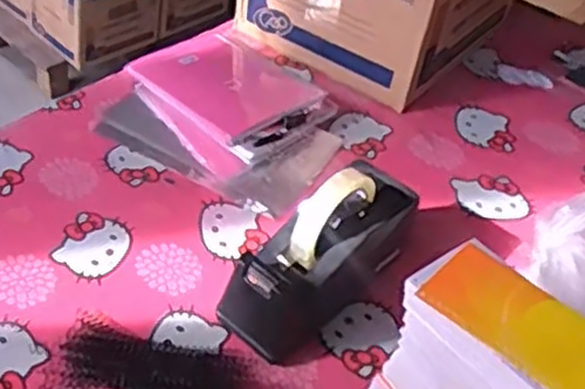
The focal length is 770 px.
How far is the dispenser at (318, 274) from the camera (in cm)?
71.4
